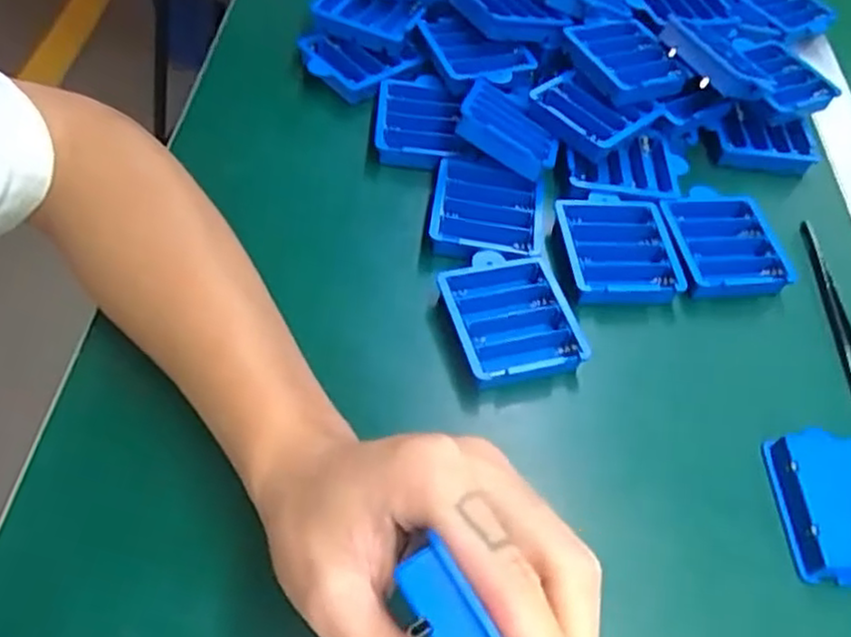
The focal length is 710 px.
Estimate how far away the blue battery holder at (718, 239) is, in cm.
43.7
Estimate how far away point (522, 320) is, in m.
0.37
